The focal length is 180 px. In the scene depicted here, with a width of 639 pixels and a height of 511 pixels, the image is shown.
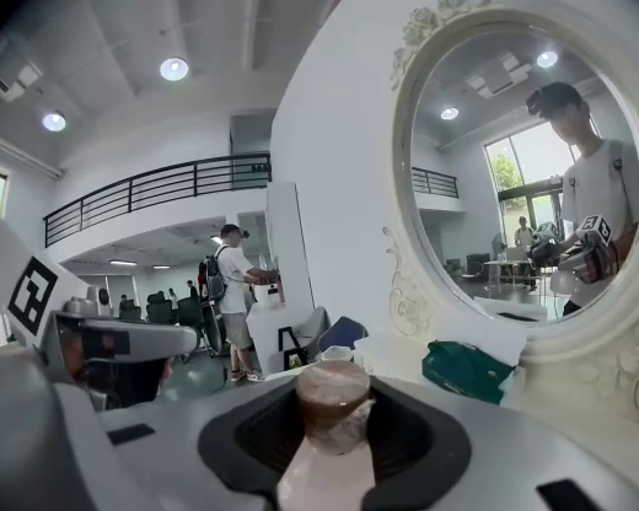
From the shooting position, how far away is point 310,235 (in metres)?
1.390

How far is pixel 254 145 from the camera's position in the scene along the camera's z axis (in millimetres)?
4063

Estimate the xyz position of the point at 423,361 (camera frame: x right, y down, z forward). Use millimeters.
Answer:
(184, 187, 265)

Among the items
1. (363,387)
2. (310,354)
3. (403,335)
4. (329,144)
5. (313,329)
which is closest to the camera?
(363,387)

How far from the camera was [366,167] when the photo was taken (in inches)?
21.43

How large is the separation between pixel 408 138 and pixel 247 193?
11.852 ft

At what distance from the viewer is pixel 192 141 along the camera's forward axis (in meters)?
3.489

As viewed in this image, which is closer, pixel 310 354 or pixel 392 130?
pixel 392 130

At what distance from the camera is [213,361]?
2.197 metres

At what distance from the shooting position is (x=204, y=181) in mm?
3445

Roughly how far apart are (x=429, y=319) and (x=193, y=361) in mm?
3199

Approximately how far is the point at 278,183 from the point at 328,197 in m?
0.944

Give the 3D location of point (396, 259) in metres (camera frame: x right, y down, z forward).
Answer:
(0.200, 0.008, 0.460)

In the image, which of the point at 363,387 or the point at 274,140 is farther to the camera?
the point at 274,140

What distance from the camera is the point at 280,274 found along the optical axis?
159.5cm

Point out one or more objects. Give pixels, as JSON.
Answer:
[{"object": "small container", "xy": [331, 428]}]

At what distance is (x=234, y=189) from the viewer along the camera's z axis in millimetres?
3479

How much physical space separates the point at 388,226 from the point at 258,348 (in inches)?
58.59
